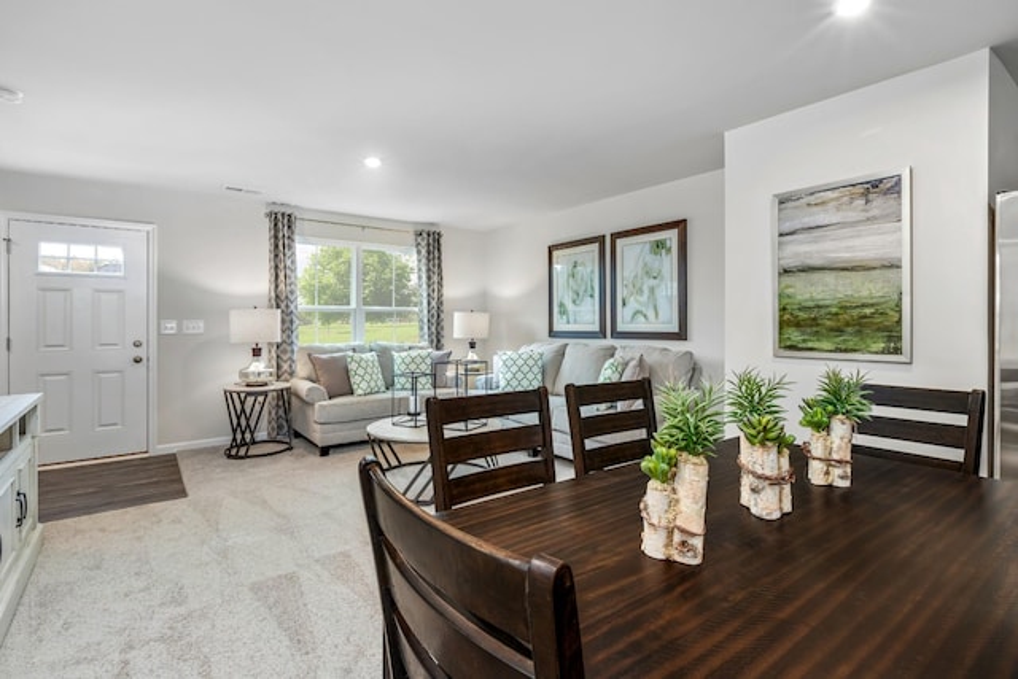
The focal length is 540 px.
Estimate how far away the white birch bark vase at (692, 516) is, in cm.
99.5
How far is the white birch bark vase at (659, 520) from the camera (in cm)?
101.4
